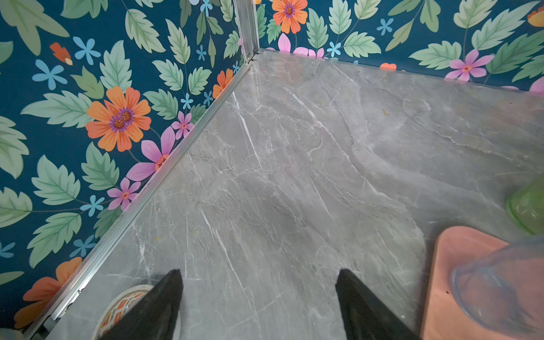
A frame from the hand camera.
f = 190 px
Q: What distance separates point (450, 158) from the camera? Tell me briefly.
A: The camera sees point (450, 158) at a depth of 28.9 cm.
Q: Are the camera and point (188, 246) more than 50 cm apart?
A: no
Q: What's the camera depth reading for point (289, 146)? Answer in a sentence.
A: As far as I can tell, point (289, 146) is 33.7 cm from the camera.
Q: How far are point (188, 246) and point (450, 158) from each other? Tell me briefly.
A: The straight-line distance between point (188, 246) and point (450, 158) is 41.0 cm.
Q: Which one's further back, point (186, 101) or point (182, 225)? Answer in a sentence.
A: Given point (186, 101) and point (182, 225), the farther one from the lens is point (186, 101).
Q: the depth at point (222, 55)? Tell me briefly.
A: The distance from the camera to point (222, 55) is 48.0 cm.
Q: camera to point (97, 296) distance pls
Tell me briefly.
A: The z-distance from the camera to point (97, 296) is 25.2 cm.
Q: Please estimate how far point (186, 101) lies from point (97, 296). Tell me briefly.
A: Going straight from point (186, 101) to point (97, 296) covers 35.1 cm.
